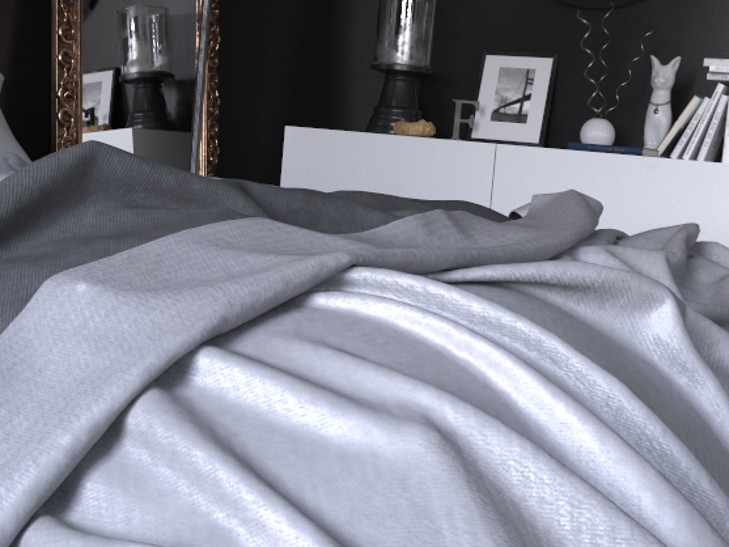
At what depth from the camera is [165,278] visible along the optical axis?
1.25m

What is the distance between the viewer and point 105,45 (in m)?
4.32

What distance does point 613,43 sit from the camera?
4750 mm

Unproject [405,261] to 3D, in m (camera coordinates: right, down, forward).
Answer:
(0.05, -0.02, 1.46)

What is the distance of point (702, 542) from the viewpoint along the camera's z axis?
3.62 feet

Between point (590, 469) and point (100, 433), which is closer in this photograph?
point (100, 433)

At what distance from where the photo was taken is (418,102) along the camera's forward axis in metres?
5.17

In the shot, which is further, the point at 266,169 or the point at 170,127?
the point at 266,169

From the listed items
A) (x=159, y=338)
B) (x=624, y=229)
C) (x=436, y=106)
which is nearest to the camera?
(x=159, y=338)

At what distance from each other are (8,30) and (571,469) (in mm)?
3391

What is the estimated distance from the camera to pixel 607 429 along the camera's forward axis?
3.81 ft

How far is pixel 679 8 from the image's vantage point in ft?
15.1

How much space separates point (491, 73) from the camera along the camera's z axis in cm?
496

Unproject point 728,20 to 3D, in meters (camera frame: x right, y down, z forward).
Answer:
(1.44, -1.00, 4.53)

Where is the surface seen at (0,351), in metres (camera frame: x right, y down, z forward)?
(-0.36, 0.08, 1.15)

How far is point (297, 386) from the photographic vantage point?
108 cm

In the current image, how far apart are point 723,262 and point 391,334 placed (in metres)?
1.39

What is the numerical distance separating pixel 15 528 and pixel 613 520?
0.52 m

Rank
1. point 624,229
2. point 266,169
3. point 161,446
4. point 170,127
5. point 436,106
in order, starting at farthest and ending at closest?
1. point 266,169
2. point 436,106
3. point 170,127
4. point 624,229
5. point 161,446

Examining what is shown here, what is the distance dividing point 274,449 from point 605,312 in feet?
2.49

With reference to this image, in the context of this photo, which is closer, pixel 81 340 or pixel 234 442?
pixel 234 442

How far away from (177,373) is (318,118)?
14.3 ft

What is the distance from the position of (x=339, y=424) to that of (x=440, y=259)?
522mm
